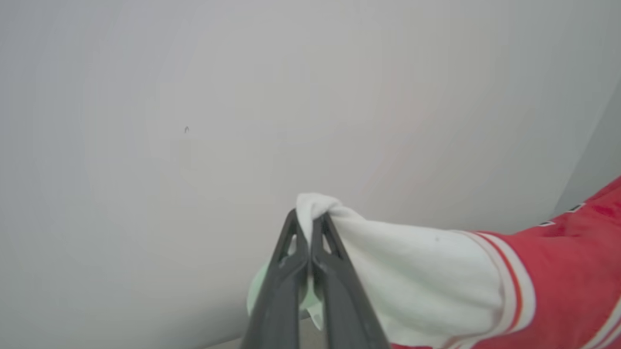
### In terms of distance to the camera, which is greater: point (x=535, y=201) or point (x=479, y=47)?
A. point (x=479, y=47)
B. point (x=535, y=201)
B

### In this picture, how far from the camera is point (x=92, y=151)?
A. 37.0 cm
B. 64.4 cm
A

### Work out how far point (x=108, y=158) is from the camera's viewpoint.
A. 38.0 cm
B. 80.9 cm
A

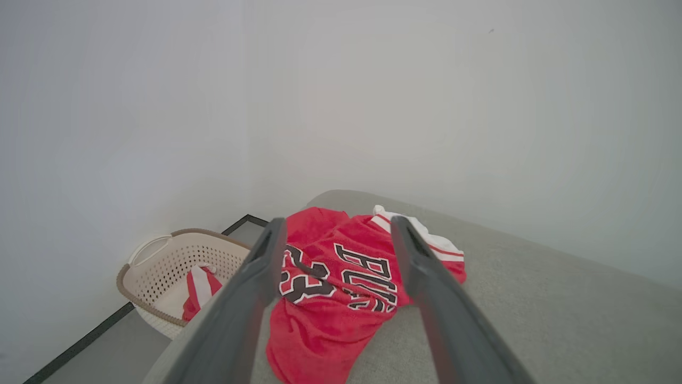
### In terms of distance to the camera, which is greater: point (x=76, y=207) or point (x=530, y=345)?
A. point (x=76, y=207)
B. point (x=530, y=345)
A

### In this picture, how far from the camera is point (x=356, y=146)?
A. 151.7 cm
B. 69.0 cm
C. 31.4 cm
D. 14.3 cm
B

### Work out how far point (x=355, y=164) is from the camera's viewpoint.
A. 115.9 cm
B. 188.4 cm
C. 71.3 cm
C

